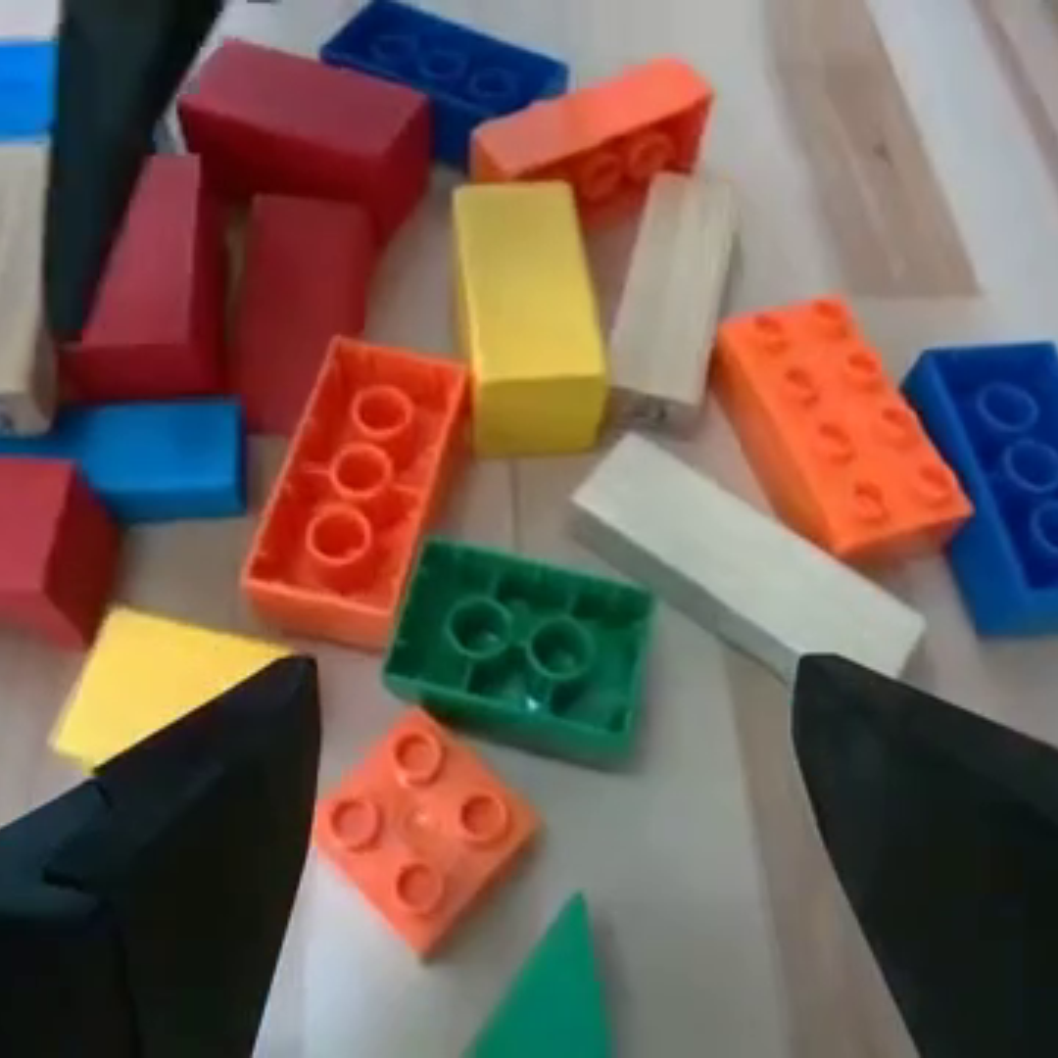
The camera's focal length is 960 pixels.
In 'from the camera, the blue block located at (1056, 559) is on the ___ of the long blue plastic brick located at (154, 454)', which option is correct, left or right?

right

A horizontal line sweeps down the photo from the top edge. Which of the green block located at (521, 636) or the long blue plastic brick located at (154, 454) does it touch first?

the long blue plastic brick

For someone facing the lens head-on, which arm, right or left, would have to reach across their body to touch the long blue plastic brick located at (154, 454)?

left

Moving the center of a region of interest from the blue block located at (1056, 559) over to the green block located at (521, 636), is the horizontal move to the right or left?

left

